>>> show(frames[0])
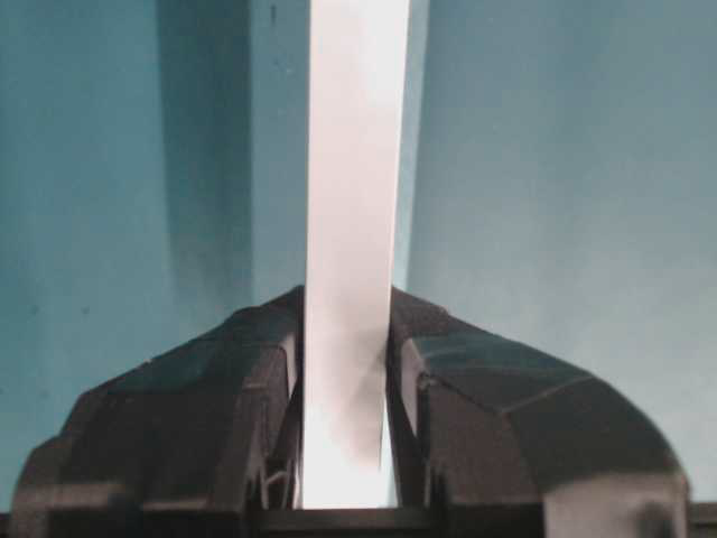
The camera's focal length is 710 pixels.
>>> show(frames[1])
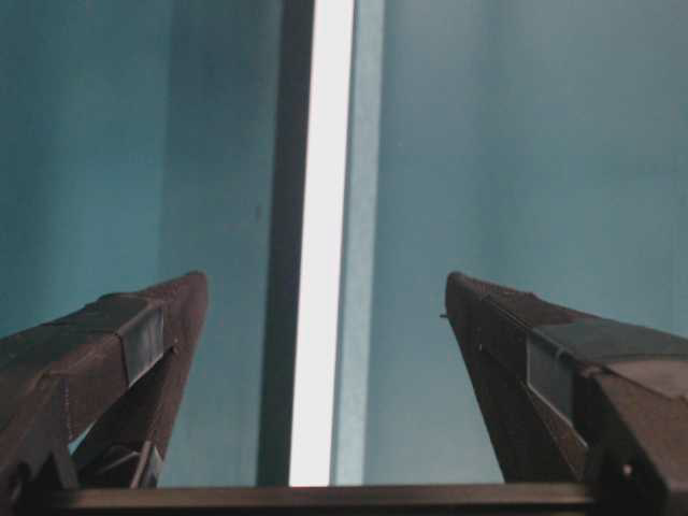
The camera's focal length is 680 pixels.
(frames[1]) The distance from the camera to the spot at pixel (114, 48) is 12.7 in.
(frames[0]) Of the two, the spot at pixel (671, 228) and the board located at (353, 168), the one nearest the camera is the board located at (353, 168).
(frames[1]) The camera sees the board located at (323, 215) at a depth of 12.7 in.
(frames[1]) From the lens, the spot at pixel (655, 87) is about 12.9 in away.
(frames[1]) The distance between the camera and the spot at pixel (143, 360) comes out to 4.6 in.
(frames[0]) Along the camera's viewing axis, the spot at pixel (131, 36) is 10.1 in out.
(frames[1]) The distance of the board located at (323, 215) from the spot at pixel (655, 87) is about 6.8 in.
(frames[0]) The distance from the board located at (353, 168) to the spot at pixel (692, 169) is 8.1 in.
